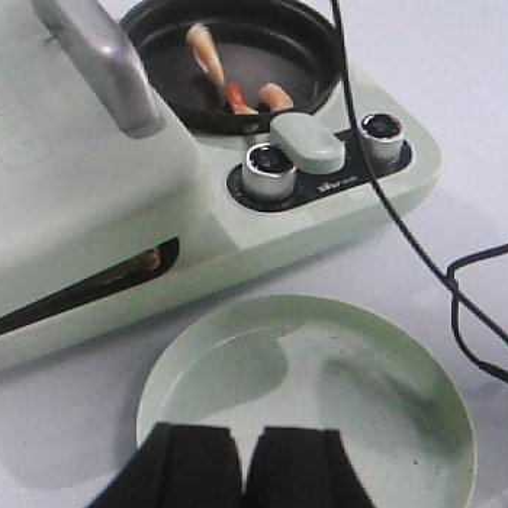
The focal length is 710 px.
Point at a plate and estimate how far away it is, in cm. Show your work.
Position in the image: (306, 362)
Endpoints: (173, 341), (475, 473)
Span in the image = √((475 − 173)² + (473 − 341)²) = 330 px
Real span ≈ 18.3 cm
Distance from the camera = focal length × real span ÷ span in the image = 710 × 18.3 ÷ 330 = 39.4 cm
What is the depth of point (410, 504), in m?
0.384
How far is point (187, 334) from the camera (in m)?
0.421
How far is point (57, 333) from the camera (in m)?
0.385
